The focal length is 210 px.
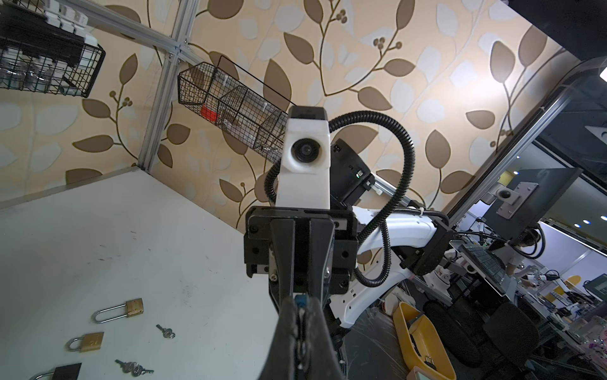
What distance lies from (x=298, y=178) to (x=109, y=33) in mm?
647

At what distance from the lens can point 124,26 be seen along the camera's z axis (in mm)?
492

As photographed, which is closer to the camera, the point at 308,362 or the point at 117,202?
the point at 308,362

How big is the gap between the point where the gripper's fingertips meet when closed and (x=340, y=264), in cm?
9.6

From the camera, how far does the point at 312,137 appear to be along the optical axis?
149 mm

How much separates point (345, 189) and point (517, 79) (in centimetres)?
69.9

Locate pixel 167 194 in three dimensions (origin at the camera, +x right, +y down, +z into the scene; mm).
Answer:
(-469, 16, 727)

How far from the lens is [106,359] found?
0.354m

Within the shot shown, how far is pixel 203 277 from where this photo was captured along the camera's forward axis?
22.11 inches

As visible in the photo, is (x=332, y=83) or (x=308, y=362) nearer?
(x=308, y=362)

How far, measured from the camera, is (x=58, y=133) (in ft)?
1.653

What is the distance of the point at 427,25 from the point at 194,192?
920 mm

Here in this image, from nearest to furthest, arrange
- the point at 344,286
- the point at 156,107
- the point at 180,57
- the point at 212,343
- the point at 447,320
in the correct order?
the point at 344,286 < the point at 212,343 < the point at 180,57 < the point at 156,107 < the point at 447,320

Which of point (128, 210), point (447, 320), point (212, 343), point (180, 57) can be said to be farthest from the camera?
point (447, 320)

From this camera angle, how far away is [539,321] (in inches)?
89.47

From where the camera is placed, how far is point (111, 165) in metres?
0.686

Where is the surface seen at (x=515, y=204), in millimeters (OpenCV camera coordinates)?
(621, 39, 617)

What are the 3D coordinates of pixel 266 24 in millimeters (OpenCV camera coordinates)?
(-109, -461, 631)

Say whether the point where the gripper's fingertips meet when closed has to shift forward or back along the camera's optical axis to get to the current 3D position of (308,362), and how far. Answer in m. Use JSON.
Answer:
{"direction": "back", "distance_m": 0.032}

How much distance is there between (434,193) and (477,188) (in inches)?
4.56

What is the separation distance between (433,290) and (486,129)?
0.919 meters

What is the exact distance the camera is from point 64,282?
1.327 ft

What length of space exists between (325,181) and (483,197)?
2.404 feet

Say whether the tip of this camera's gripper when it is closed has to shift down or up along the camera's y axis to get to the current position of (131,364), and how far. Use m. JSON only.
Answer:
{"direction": "down", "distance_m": 0.232}

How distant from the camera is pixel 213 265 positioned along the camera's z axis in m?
0.607

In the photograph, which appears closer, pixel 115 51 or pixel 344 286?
pixel 344 286

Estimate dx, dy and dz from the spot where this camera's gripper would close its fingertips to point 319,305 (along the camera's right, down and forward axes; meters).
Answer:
(0.008, -0.006, -0.006)
